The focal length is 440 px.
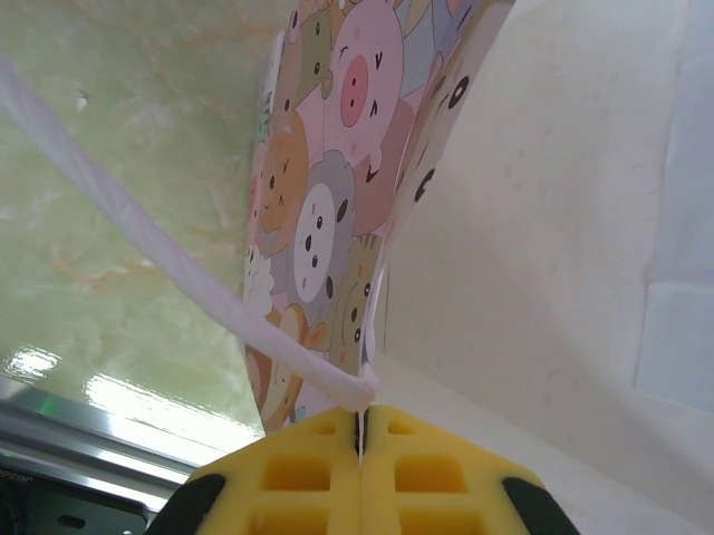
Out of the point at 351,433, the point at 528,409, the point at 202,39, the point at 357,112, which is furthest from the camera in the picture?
the point at 528,409

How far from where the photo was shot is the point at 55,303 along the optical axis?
27.7 cm

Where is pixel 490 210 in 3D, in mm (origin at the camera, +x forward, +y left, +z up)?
(381, -116, 50)

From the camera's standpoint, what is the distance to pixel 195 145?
302mm

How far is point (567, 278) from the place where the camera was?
394 mm

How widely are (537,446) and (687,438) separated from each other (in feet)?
0.428

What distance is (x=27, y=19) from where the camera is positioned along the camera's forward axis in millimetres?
267

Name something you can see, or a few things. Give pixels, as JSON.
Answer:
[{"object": "white twisted handle", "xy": [167, 256]}]

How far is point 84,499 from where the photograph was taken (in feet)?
0.919

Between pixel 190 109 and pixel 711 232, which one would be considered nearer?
pixel 190 109

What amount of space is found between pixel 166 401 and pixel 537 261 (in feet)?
1.058

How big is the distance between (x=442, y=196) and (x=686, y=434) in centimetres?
30.8

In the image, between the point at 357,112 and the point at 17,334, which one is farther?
the point at 17,334

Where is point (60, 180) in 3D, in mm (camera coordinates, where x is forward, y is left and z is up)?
(276, 188, 55)

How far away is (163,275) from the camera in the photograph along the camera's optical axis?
0.298 metres

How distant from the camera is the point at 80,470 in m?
0.284

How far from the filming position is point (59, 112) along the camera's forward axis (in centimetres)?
27.4

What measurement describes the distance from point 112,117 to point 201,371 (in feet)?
0.593
